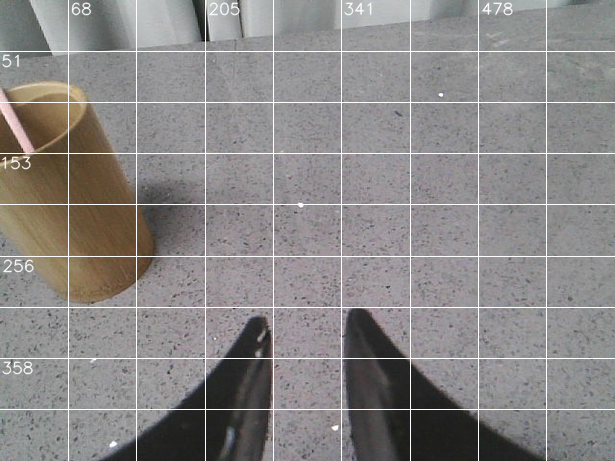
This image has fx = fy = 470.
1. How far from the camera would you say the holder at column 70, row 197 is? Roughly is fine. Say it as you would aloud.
twenty-seven centimetres
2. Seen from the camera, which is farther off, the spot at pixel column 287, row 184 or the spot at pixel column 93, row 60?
the spot at pixel column 93, row 60
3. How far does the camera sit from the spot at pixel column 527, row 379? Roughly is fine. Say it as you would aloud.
twenty-eight centimetres
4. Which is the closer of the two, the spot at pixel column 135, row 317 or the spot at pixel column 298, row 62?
the spot at pixel column 135, row 317
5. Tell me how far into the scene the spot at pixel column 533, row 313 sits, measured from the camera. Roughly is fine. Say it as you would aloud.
thirty-one centimetres
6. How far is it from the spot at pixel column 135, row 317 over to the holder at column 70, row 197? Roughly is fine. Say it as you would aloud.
ten centimetres
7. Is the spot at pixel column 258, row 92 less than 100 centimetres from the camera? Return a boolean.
true
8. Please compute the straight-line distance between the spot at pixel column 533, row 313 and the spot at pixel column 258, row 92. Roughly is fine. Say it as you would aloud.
thirty-four centimetres
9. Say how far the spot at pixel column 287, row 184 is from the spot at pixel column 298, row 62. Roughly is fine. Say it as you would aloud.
twenty-one centimetres
